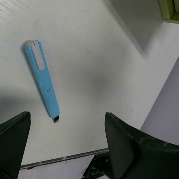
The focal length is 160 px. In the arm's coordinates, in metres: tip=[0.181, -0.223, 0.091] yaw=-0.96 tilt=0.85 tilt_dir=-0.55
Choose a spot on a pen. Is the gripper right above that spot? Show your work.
Pen: at (42, 82)
Spot straight below the gripper: (23, 87)
Gap right in the image ≈ 0.020 m
Gap up in the image ≈ 0.003 m
Image right, in the arm's axes = (cos(yaw), sin(yaw)) = (cos(-0.96), sin(-0.96)) = (0.574, -0.819)
Image up, in the arm's axes = (-sin(yaw), cos(yaw)) = (0.819, 0.574)
Move = gap right × image right + gap up × image up = 0.020 × (0.574, -0.819) + 0.003 × (0.819, 0.574) = (0.014, -0.015) m
New position = tip + move = (0.181, -0.223) + (0.014, -0.015) = (0.195, -0.238) m
Length of the move = √(0.014² + (-0.015)²) = 0.021 m
Lined up (within 0.02 m)? 0.021 ≥ 0.02, so no
